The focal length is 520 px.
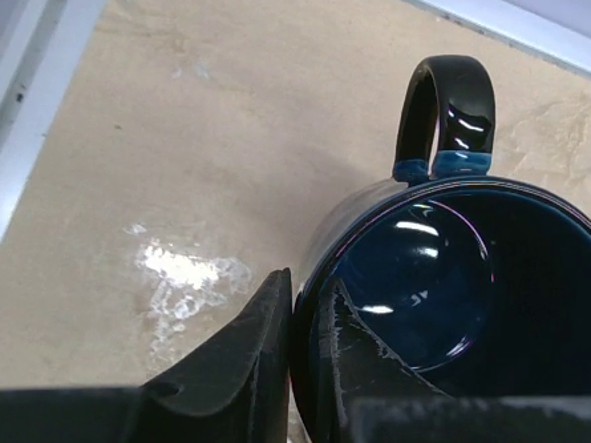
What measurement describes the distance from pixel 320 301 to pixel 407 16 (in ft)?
0.699

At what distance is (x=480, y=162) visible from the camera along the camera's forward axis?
0.405ft

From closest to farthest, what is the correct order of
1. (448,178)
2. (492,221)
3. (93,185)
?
(448,178) → (492,221) → (93,185)

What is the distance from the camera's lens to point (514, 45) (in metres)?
0.283

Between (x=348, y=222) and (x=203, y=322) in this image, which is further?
(x=203, y=322)

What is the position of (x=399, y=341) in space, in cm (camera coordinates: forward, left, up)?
(18.4, -3.7, -4.2)

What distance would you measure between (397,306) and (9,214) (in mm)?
195

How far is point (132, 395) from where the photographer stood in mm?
36

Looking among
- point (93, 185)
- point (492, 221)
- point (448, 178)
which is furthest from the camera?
point (93, 185)

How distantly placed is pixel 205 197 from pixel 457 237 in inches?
5.26

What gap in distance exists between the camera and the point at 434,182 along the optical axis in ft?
0.391

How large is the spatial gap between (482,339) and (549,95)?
175 mm

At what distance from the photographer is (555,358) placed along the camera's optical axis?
0.147 m

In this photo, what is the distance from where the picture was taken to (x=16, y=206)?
0.256m

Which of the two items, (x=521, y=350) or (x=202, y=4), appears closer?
(x=521, y=350)

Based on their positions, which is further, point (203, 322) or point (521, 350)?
point (203, 322)

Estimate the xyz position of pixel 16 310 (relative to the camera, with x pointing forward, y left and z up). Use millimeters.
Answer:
(253, 130, -41)

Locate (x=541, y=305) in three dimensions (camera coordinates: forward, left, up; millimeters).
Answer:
(152, -74, -25)

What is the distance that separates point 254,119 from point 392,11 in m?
0.097

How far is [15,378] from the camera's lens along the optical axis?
0.825ft

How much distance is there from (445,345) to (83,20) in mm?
239

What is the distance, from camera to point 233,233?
0.262 meters

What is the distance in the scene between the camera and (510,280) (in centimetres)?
16.4
